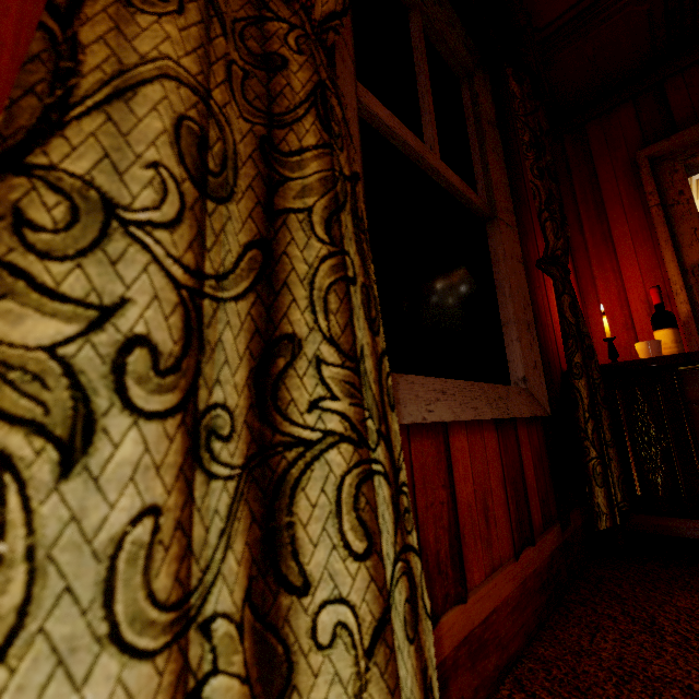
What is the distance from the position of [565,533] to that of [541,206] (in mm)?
1295

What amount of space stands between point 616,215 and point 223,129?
3046 millimetres

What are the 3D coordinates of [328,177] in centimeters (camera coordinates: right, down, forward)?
(-3, -22, 44)

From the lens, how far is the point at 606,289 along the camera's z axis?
2496 mm

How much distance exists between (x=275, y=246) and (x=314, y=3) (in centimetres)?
44

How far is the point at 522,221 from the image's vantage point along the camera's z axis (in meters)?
1.77

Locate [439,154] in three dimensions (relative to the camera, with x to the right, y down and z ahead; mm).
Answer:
(307, -663, 1189)

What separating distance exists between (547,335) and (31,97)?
1.86 metres

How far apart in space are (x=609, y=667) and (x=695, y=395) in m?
1.15

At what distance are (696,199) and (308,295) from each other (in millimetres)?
5660

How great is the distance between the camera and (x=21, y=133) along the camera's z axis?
0.85 ft

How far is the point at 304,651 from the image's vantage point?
33cm

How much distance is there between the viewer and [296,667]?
1.07ft

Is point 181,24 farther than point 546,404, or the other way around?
point 546,404

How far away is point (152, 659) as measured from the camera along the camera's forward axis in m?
0.23

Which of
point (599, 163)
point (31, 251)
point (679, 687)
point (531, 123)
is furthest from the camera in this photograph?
point (599, 163)

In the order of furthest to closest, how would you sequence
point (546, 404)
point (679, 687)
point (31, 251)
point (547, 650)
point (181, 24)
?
point (546, 404), point (547, 650), point (679, 687), point (181, 24), point (31, 251)

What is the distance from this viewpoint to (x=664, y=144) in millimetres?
2268

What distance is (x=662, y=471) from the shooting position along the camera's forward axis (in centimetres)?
149

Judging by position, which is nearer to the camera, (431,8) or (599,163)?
(431,8)

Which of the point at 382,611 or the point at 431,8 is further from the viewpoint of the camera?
the point at 431,8

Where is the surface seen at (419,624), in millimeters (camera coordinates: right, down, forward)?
(89, 348, 442)

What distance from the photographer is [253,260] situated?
0.38 m
